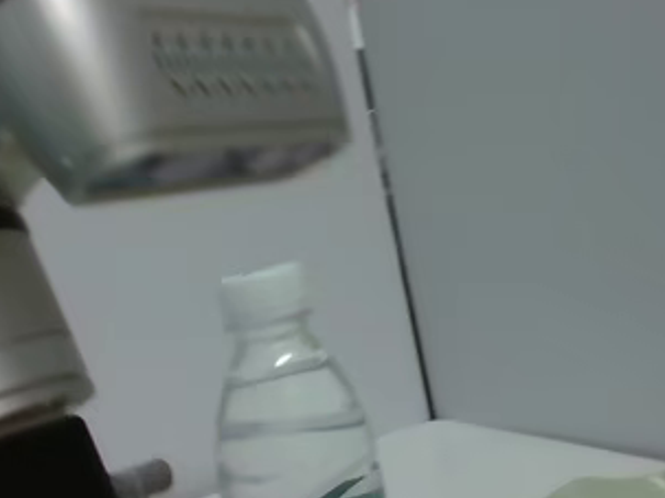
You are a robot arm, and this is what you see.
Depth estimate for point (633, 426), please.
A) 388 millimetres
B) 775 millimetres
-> B
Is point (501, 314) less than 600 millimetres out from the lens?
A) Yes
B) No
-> B
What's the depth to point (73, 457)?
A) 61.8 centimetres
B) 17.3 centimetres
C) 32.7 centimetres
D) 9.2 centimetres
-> C
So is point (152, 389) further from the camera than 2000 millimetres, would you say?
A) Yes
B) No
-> B
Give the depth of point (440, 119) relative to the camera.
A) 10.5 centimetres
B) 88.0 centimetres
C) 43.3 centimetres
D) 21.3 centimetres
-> B
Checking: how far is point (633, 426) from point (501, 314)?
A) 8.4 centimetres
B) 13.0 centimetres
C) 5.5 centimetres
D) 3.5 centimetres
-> B
